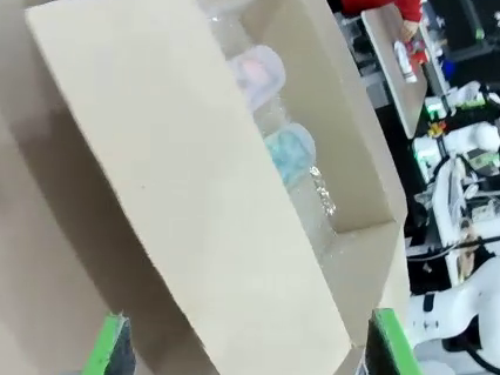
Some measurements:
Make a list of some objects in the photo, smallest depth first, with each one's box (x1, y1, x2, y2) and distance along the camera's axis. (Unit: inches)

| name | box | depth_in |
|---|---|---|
| clear plastic wrap | [210, 14, 337, 261] | 18.5 |
| clear plastic cup | [229, 45, 285, 114] | 18.7 |
| clear plastic cup | [264, 123, 316, 189] | 19.2 |

